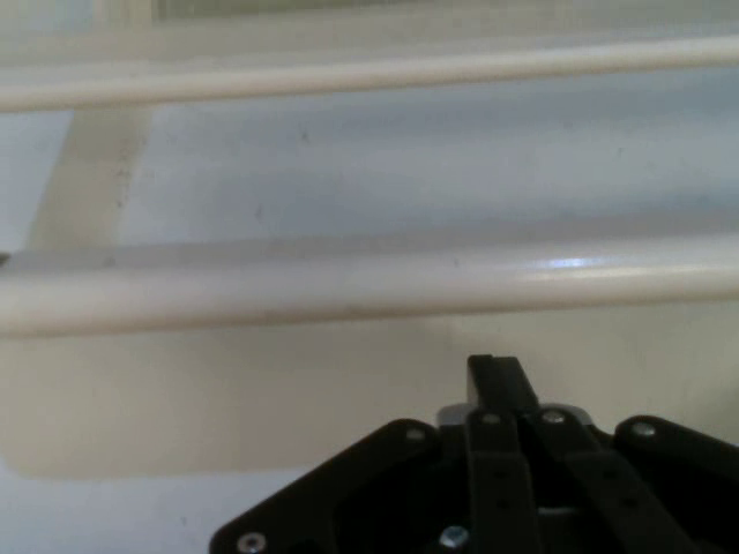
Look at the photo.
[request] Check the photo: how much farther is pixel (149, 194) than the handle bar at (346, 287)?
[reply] 16.7 centimeters behind.
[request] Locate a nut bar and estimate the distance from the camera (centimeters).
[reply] I can't find the nut bar in this picture.
